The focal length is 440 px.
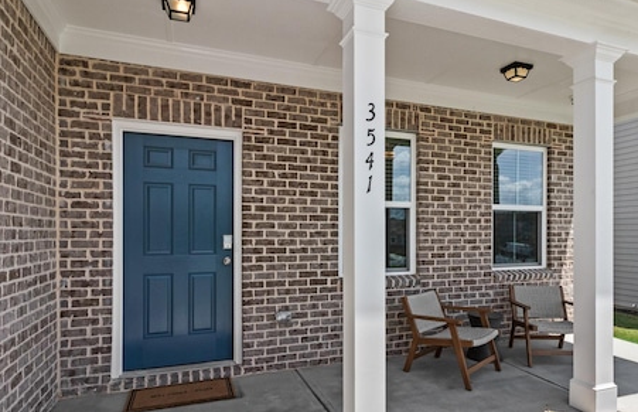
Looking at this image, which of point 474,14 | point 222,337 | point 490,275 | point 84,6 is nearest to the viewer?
point 474,14

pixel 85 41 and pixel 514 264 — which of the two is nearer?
pixel 85 41

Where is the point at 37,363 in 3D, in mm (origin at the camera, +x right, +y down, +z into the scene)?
(-1915, 1089, 3208)

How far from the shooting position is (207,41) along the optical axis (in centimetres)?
386

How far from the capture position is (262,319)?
412 cm

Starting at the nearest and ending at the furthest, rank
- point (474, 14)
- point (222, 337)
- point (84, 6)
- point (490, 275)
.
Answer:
point (474, 14) < point (84, 6) < point (222, 337) < point (490, 275)

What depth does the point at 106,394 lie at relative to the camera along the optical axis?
369cm

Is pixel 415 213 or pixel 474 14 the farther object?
pixel 415 213

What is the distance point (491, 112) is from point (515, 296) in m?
2.16

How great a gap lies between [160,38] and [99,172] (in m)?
1.20

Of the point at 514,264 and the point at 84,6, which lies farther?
the point at 514,264

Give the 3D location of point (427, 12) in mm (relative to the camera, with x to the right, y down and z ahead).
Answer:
(696, -1218, 2776)

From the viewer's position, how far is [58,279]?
145 inches

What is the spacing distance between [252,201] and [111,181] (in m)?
1.14

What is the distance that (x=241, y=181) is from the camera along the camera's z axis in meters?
4.15

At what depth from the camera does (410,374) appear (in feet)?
12.9

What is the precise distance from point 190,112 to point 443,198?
274cm

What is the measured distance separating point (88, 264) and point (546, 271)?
4959mm

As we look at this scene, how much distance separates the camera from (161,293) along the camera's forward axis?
3938mm

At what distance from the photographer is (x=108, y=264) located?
3.78 meters

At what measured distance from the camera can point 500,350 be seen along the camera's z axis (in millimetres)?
4591

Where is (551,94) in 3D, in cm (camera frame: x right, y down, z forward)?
(267, -128, 485)

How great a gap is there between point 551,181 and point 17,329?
18.2 ft
